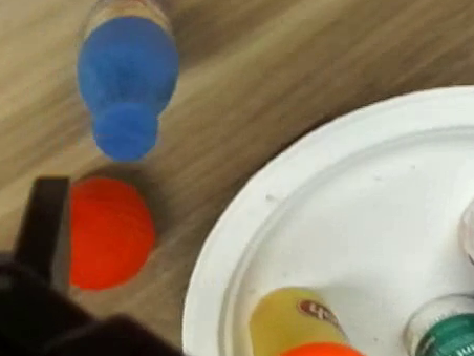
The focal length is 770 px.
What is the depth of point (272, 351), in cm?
29.6
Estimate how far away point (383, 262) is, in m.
0.332
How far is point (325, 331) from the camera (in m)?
0.298
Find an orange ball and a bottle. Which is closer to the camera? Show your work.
Orange ball: at (109, 211), depth: about 28.6 cm
Bottle: at (127, 50), depth: about 22.5 cm
Depths: 22.5 < 28.6
Answer: bottle
